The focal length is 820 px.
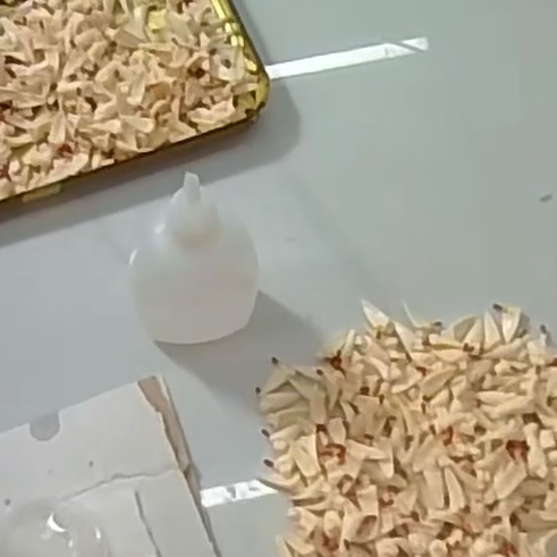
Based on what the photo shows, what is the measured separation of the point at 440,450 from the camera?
0.293m

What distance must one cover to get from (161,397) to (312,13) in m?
0.201

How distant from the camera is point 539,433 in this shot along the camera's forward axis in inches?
11.96

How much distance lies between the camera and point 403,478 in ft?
0.959

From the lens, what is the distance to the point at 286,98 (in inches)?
14.21

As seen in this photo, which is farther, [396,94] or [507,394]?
[396,94]

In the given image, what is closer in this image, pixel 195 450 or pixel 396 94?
pixel 195 450

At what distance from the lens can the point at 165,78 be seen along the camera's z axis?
1.123 feet

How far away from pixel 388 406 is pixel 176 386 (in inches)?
3.04

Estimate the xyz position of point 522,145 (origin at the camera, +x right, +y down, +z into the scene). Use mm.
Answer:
(103, -57, 365)

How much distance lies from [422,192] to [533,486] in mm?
124

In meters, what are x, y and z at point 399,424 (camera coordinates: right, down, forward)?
(0.042, 0.052, 0.300)

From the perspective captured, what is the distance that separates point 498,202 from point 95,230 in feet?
0.547

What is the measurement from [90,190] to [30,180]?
0.025 meters

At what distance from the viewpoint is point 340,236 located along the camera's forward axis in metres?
0.339

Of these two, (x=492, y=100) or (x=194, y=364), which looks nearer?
(x=194, y=364)

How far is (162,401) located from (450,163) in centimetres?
16.0

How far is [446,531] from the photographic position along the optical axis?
11.33 inches

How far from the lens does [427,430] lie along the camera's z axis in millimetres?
298

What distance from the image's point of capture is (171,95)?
342mm

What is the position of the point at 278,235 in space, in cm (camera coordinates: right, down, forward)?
(-0.1, -1.7, 33.4)
